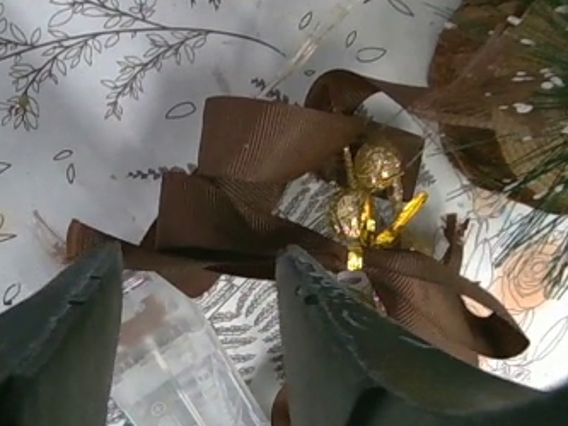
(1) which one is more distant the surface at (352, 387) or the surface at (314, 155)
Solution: The surface at (314, 155)
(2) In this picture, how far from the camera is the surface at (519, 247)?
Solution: 9.6 in
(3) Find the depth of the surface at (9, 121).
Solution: 6.3 in
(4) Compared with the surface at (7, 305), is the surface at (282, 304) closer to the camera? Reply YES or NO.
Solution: YES
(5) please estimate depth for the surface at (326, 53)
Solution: 7.6 in
